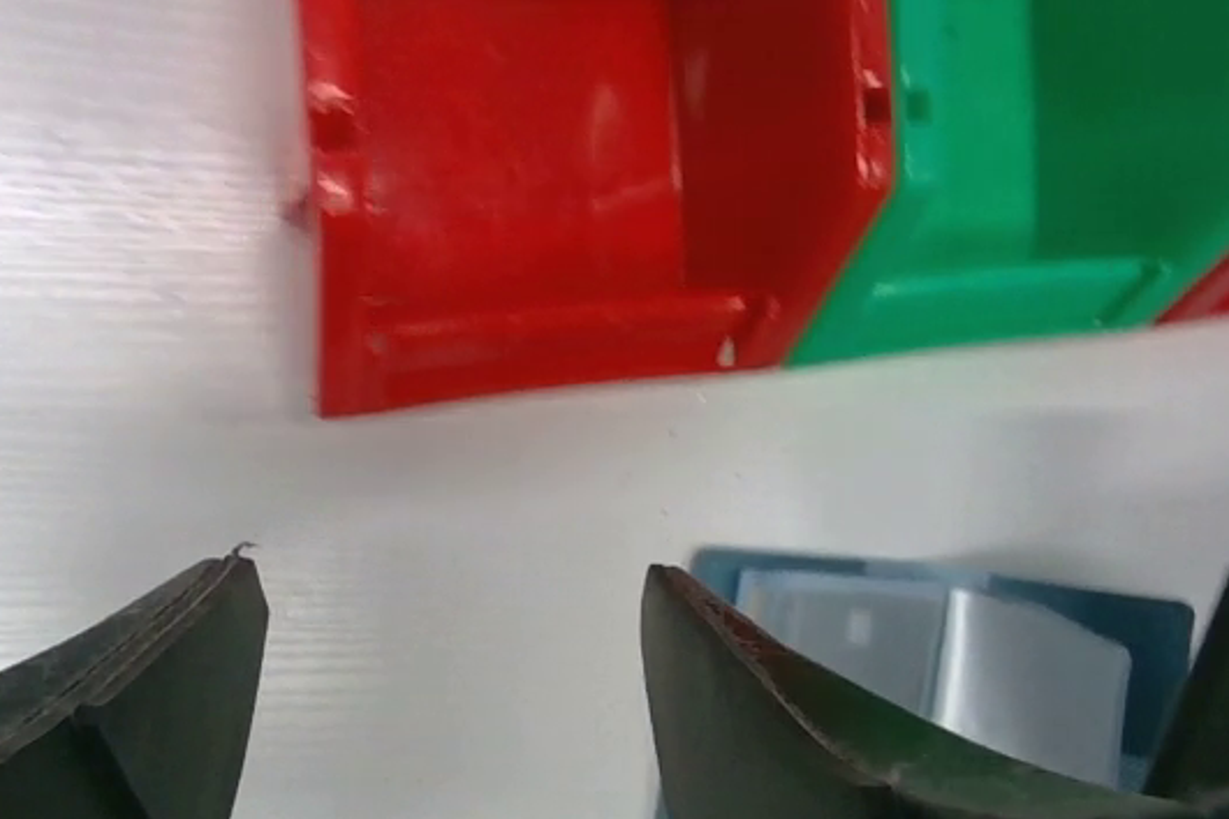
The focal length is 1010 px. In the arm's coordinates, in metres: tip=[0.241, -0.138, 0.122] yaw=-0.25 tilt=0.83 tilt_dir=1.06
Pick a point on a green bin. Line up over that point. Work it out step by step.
Green bin: at (1109, 109)
Where the gripper would land: (341, 491)
Offset right in the picture ≈ 0.214 m
Offset up in the picture ≈ 0.106 m
Picture right, in the arm's axes = (cos(yaw), sin(yaw)) = (cos(-0.25), sin(-0.25)) = (0.969, -0.247)
Picture up, in the arm's axes = (-sin(yaw), cos(yaw)) = (0.247, 0.969)
Move = offset right · picture right + offset up · picture up = 0.214 · (0.969, -0.247) + 0.106 · (0.247, 0.969) = (0.234, 0.050) m
Target = tip + move = (0.241, -0.138) + (0.234, 0.050) = (0.475, -0.088) m
Length of the move = √(0.234² + 0.050²) = 0.239 m
Lined up to begin with (within 0.02 m)? 0.239 ≥ 0.02, so no
